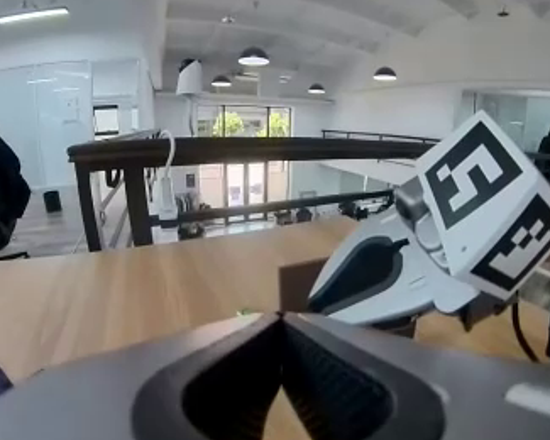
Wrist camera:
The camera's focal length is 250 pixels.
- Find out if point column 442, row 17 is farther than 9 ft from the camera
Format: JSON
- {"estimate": true}
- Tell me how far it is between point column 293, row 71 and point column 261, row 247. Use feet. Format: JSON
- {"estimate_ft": 20}
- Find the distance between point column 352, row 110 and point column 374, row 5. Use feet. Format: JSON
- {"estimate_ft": 8}
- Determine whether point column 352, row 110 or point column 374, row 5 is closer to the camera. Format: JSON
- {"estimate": "point column 374, row 5"}
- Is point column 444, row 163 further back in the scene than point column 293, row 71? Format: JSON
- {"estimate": false}
